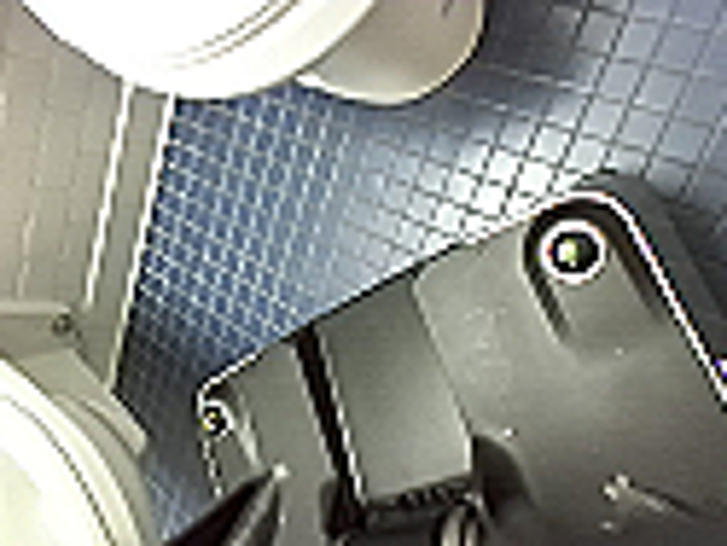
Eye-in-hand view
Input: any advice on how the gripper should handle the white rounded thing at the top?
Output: approach it slowly and touch it gently, since its smooth curved surface could be slippery.
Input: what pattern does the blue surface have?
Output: a grid of small squares
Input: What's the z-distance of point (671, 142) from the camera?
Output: About 658 mm
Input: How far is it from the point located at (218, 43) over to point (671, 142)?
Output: About 569 mm
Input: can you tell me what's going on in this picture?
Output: it's a blurry, tilted view of a dark grey piece of equipment with rounded white fixtures nearby and a tiled surface behind them.
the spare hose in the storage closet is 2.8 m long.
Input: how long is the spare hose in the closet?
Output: 2.8 m
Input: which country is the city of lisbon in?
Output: portugal
